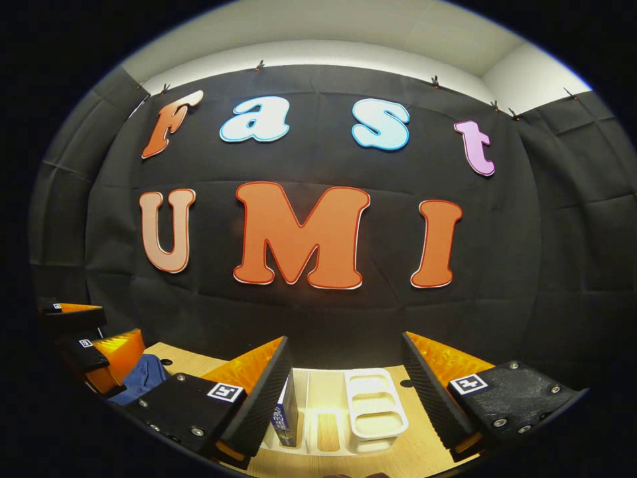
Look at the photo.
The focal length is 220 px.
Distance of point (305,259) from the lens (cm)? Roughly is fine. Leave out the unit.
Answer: 57
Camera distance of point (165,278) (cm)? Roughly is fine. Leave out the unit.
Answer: 58
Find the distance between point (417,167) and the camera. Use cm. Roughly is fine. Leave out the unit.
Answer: 57
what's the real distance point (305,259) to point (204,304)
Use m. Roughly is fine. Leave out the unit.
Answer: 0.39
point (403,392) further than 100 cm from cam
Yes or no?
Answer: no
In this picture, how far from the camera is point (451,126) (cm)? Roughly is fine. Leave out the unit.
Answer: 58
